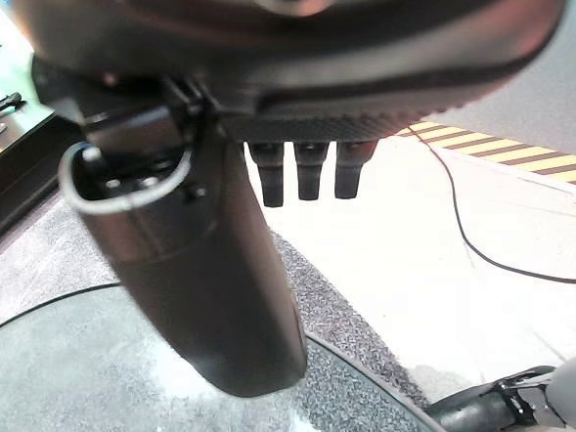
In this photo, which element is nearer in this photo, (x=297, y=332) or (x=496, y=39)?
(x=496, y=39)

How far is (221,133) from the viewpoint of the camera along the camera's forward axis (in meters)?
0.061

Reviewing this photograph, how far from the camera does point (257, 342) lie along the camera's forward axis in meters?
0.078

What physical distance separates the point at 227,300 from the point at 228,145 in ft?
0.114

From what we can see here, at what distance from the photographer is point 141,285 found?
5.7cm

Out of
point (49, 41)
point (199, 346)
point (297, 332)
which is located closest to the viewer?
point (49, 41)

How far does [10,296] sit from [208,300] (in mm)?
1029

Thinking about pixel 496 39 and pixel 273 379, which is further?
pixel 273 379

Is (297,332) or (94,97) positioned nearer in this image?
(94,97)

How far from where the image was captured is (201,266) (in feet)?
0.194

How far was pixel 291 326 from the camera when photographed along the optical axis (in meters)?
0.089

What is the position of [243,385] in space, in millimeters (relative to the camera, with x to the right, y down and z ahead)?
(-13, 49, 84)

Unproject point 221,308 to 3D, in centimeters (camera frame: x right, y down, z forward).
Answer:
(-1.5, 2.1, 6.6)

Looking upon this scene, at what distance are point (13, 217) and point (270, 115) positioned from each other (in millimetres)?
1314

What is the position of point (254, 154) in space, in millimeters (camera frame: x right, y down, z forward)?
(-14, -26, 124)

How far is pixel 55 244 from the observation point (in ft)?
2.811

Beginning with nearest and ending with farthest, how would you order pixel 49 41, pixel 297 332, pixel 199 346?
pixel 49 41 < pixel 199 346 < pixel 297 332

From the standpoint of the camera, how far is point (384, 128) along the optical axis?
0.213 feet

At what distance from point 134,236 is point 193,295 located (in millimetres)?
18

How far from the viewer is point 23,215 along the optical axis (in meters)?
1.012

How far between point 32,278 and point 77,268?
15.0cm

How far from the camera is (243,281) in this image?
6.8 centimetres
